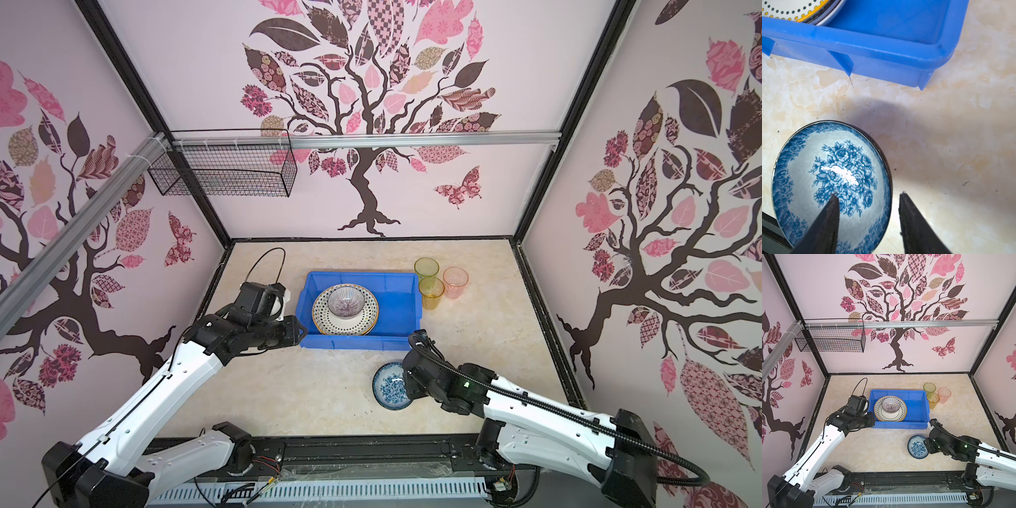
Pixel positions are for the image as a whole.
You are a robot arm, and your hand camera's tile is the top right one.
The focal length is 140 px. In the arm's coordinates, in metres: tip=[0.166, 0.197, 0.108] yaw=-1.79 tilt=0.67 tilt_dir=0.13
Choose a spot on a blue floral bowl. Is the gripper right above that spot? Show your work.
Blue floral bowl: pixel (834, 167)
Going straight down, the gripper lands at: (879, 183)
Error right in the picture: about -0.057 m
Error up in the picture: about 0.011 m
Picture right, in the arm's axes = (cos(yaw), sin(yaw)) = (cos(-1.79), sin(-1.79)) = (-0.217, -0.976)
Picture up, in the arm's axes = (-sin(yaw), cos(yaw)) = (0.976, -0.217)
Move = error right * picture right + error up * picture up = -0.057 * (-0.217, -0.976) + 0.011 * (0.976, -0.217) = (0.023, 0.053) m
Goal = tip + move = (0.166, 0.197) + (0.023, 0.053) = (0.189, 0.250) m
Distance to move = sqrt(0.023^2 + 0.053^2) = 0.058 m
Lined up (within 0.02 m)? 0.058 >= 0.02, so no
